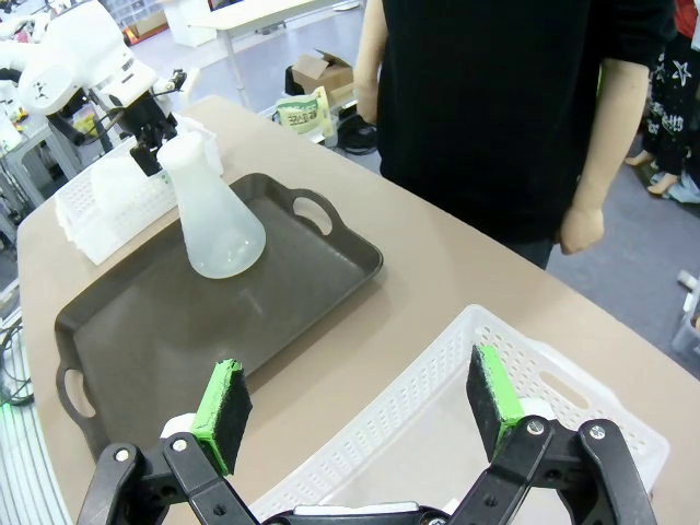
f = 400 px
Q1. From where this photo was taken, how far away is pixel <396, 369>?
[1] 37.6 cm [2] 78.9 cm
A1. 1

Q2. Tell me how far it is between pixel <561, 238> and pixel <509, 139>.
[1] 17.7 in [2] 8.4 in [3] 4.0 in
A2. 2

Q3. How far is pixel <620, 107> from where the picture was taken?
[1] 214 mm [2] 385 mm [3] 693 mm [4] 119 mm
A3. 2

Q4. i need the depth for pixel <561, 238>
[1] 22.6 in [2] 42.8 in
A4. 1

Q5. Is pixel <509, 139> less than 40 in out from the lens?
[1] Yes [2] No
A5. 1

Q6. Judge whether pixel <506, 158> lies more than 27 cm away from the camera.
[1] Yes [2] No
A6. 1

